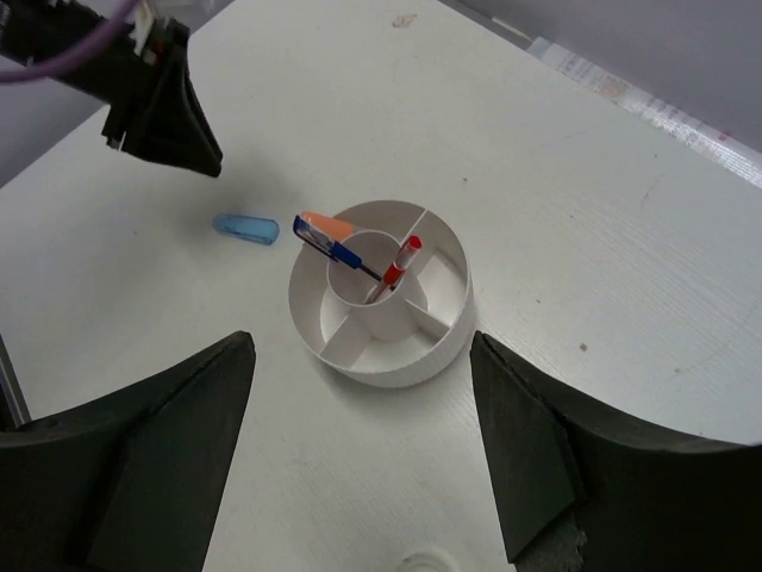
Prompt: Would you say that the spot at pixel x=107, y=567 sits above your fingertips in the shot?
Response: no

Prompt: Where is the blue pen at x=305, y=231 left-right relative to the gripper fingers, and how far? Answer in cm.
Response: left 4.9 cm

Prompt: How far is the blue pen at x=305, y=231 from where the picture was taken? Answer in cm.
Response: approximately 33.1 cm

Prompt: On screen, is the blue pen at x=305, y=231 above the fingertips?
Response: yes

